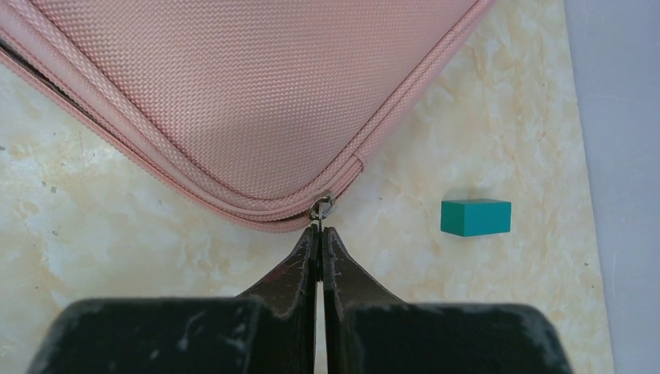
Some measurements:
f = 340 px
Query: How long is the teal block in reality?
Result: 5.5 cm.
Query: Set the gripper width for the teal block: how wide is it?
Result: 2.7 cm.
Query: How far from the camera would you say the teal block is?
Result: 25.2 cm.
